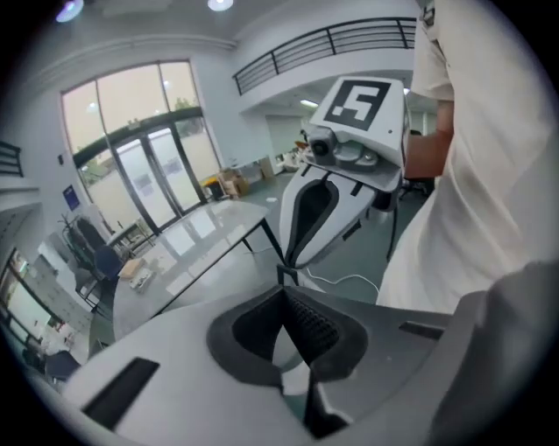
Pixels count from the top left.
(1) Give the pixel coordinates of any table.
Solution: (205, 247)
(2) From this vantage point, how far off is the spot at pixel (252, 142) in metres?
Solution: 4.27 meters
